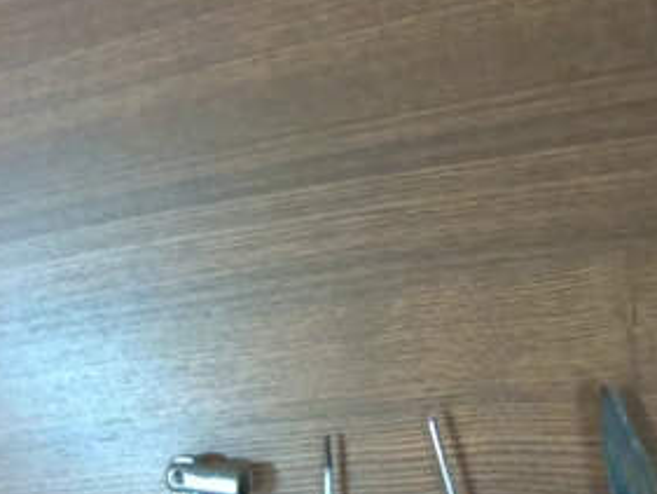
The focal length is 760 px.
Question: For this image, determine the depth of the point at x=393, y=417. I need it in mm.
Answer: 302

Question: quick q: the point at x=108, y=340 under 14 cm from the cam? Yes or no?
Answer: no

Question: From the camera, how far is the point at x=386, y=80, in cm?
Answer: 33.3

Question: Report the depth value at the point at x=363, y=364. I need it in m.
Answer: 0.311

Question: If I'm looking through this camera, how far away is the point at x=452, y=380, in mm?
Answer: 297

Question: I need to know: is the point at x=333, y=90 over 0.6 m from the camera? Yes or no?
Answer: no

